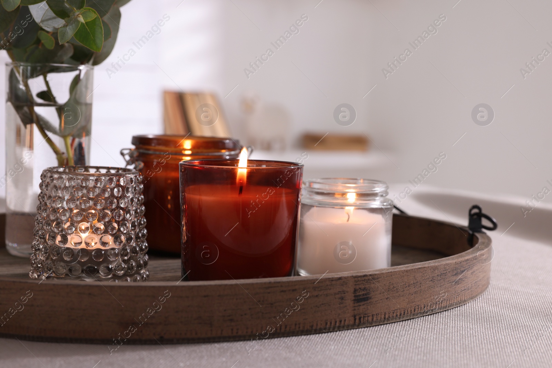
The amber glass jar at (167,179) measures 97 mm across.
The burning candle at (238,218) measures 93 mm across.
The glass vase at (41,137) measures 70 mm across.
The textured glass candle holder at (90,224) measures 81 mm across.
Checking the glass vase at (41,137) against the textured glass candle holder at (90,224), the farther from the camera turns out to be the glass vase.
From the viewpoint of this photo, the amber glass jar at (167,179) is 656 mm away.
